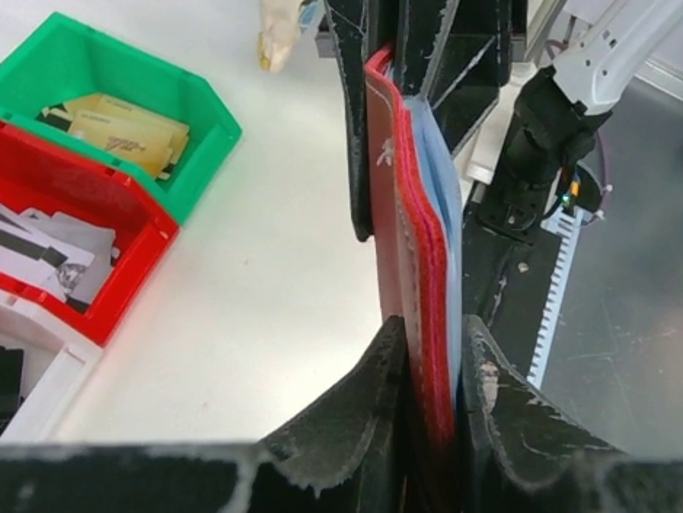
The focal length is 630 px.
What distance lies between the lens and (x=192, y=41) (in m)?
0.703

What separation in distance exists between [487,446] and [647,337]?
2.142ft

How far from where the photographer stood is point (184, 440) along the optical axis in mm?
534

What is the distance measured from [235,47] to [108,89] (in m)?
0.147

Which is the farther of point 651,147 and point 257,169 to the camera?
point 651,147

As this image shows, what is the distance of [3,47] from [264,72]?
0.243 metres

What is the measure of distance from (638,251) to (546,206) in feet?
0.411

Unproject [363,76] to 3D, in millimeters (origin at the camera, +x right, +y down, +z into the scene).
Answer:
(7, -52, 182)

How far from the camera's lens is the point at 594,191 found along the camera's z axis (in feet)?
2.318

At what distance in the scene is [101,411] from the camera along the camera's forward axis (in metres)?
0.522

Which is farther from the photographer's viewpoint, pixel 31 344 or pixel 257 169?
pixel 257 169

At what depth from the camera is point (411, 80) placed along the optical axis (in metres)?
0.176

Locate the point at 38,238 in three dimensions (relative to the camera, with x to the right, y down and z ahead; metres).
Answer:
(-0.244, -0.015, 0.558)

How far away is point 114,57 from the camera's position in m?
0.601

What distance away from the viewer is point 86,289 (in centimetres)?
54.8

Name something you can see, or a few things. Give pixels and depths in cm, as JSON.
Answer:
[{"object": "glossy red bin", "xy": [128, 283], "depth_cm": 53.5}]

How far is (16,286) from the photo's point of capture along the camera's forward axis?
47.7cm

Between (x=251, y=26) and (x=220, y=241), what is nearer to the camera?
(x=220, y=241)
